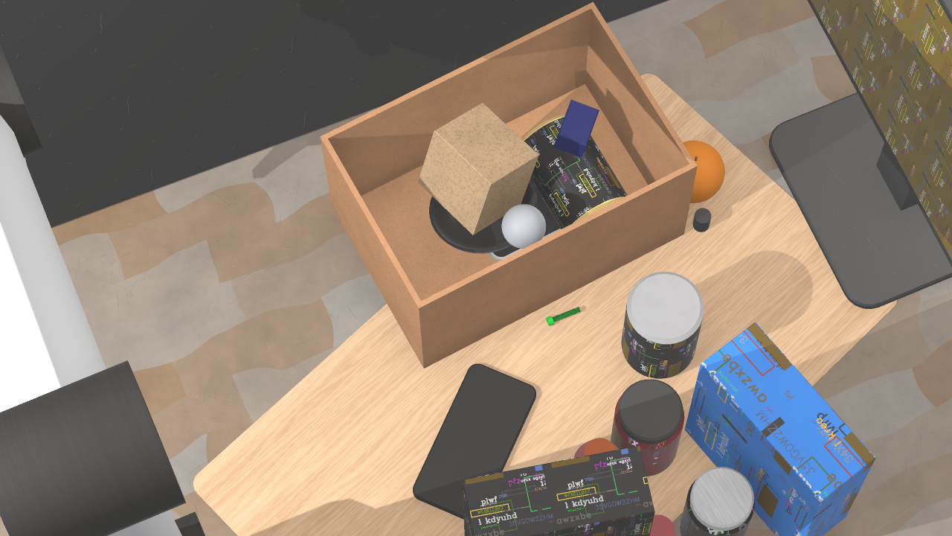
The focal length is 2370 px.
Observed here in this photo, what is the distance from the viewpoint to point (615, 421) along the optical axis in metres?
2.231

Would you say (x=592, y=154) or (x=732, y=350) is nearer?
(x=732, y=350)

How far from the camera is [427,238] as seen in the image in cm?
240.1

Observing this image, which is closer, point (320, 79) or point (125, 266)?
point (125, 266)

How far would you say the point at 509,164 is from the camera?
88.86 inches

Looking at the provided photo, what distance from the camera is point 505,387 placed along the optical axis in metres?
2.336

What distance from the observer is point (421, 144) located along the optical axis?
2.385 metres

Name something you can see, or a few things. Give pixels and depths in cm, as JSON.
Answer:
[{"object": "cap", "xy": [701, 219], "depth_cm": 238.5}, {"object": "phone", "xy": [474, 436], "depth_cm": 231.8}]

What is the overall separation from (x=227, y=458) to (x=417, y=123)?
14.90 inches

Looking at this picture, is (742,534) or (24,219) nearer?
(24,219)

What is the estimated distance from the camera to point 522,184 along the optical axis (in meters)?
2.296

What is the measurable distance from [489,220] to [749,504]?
37.5 centimetres

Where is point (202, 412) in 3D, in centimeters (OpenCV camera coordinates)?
(-27.0, 14.2, 233.9)

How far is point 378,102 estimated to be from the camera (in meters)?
2.833

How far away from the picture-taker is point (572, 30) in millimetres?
2330

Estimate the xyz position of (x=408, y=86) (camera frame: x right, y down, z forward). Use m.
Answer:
(-0.080, -0.216, 2.826)

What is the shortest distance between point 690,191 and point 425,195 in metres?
0.286

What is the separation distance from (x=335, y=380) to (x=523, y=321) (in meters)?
0.197
